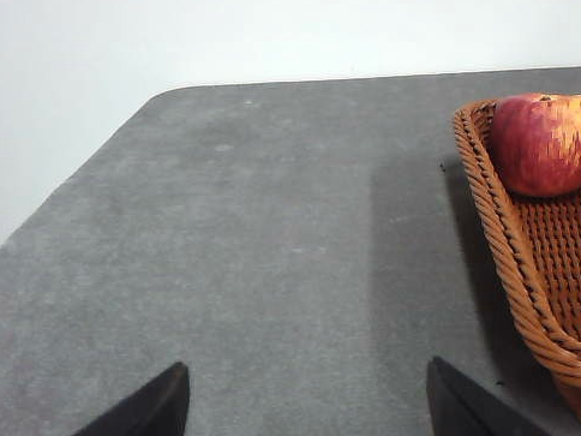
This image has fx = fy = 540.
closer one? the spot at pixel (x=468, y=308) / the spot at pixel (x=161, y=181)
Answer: It looks like the spot at pixel (x=468, y=308) is nearer.
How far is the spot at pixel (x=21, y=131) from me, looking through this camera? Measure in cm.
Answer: Looks like 78.5 cm.
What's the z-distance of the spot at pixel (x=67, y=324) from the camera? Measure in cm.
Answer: Somewhere near 32.8 cm.
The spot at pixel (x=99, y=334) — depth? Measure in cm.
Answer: Maybe 31.8 cm.
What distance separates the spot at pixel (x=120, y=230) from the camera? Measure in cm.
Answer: Looks like 42.4 cm.
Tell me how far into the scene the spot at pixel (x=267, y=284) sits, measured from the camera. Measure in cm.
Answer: 34.6 cm, roughly.
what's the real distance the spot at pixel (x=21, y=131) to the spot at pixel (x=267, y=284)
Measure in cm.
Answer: Just about 59.0 cm.
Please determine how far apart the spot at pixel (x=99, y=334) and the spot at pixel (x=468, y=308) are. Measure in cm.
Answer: Roughly 21.4 cm in a straight line.
